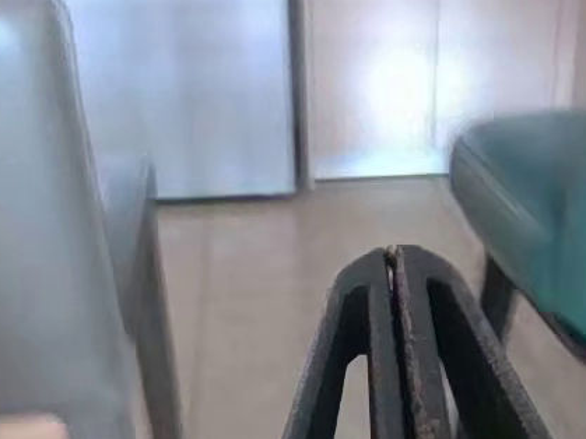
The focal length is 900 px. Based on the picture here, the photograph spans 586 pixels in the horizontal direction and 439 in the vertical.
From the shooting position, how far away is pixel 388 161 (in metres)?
2.46

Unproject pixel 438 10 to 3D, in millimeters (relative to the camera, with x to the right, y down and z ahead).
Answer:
(366, -514, 2298)

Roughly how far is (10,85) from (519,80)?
204.4cm

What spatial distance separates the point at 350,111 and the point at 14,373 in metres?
1.89

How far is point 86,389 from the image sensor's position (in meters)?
0.58

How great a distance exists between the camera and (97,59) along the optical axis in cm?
219.9

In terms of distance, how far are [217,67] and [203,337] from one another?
78.5 centimetres

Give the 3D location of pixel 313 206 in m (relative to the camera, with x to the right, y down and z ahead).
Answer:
(0.058, -0.029, 2.310)

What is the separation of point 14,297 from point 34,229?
0.04m

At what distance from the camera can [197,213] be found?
228.3 centimetres

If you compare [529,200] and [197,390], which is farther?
[197,390]

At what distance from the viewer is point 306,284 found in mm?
1909

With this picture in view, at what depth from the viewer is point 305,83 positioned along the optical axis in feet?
7.60

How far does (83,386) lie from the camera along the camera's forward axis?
57.6cm

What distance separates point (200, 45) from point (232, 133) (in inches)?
8.93

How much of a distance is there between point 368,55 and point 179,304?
86.9cm

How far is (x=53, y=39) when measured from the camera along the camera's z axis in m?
0.50

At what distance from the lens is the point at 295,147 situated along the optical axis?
233.0cm

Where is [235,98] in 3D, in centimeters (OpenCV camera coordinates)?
(-13.6, -29.1, 226.4)
